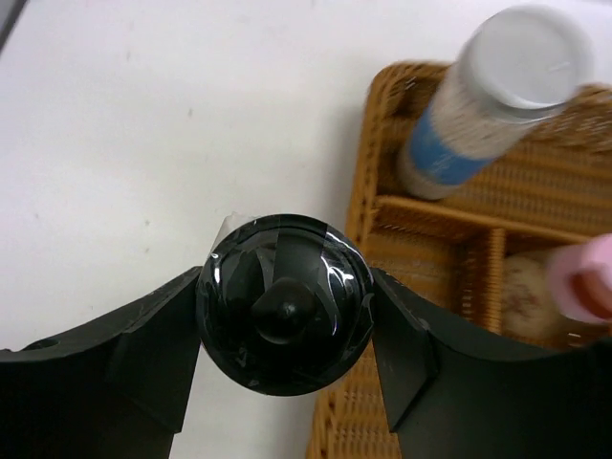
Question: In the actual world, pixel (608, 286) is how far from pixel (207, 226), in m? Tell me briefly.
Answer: Taking depth into account, pixel (608, 286) and pixel (207, 226) are 0.276 metres apart.

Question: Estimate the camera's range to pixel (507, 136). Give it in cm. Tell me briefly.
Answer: In camera coordinates, pixel (507, 136) has a depth of 20.7 centimetres.

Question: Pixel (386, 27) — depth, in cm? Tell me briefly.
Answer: Along the camera's viewing axis, pixel (386, 27) is 38.2 centimetres out.

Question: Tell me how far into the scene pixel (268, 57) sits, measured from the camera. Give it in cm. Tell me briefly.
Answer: Pixel (268, 57) lies at roughly 37.0 centimetres from the camera.

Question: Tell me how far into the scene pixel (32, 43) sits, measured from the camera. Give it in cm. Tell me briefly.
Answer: Pixel (32, 43) is at a depth of 37.3 centimetres.

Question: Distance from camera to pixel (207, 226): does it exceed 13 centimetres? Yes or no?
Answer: Yes

